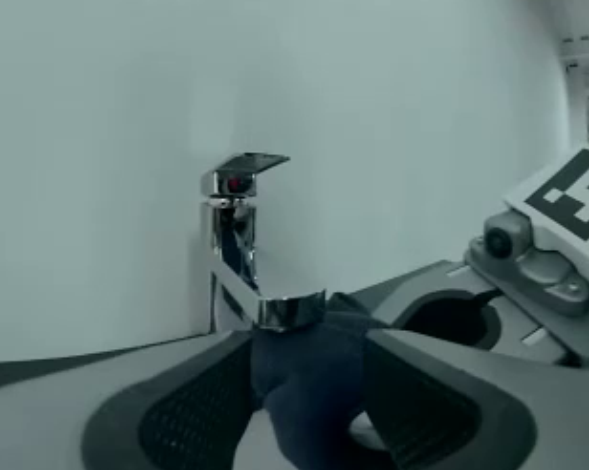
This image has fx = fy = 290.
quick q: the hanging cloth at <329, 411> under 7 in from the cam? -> Yes.
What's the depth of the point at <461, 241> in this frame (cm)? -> 69.1 cm, roughly.
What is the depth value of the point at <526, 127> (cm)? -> It's 106.0 cm away.
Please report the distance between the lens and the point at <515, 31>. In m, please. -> It's roughly 0.934 m from the lens.
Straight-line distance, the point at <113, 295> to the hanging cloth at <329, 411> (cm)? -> roughly 22.9 cm
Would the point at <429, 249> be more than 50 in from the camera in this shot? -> No.
